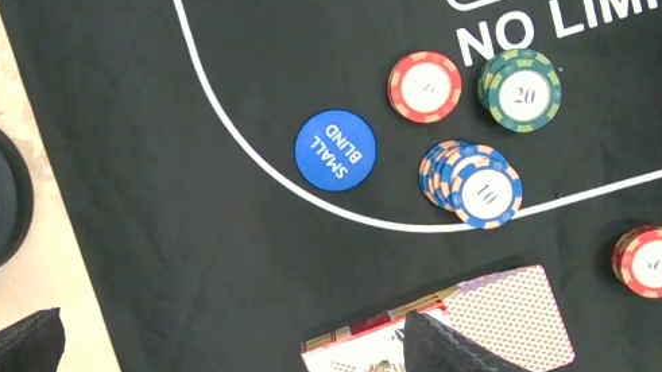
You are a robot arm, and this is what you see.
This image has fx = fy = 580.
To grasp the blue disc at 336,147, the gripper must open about five centimetres.
